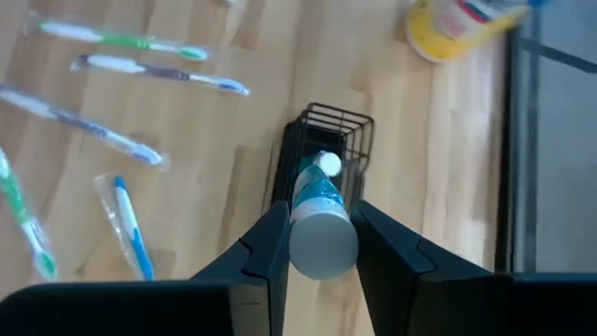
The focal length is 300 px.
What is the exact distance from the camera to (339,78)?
1.385ft

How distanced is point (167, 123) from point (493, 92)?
0.495 metres

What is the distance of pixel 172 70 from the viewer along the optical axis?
0.365m

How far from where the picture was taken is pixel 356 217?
9.5 cm

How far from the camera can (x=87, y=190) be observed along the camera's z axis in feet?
1.077

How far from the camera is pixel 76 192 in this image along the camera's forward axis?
0.325 metres

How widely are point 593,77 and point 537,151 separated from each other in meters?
0.211

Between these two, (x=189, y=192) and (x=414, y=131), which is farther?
(x=414, y=131)

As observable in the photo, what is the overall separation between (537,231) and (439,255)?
53.6 cm

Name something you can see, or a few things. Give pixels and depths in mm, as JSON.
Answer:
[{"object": "holder", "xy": [326, 140], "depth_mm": 395}]

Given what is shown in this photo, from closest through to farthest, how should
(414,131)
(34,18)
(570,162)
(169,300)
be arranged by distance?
(169,300)
(34,18)
(414,131)
(570,162)

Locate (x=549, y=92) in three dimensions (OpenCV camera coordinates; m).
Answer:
(0.442, -0.127, 0.523)

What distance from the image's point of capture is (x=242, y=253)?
0.067m

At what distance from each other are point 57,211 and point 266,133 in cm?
24.3

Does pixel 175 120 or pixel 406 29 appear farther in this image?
pixel 406 29

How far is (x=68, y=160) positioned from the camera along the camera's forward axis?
32.7 centimetres

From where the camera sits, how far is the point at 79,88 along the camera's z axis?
338 millimetres

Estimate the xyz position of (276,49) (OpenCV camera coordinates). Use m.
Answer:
(-0.026, -0.155, 0.404)
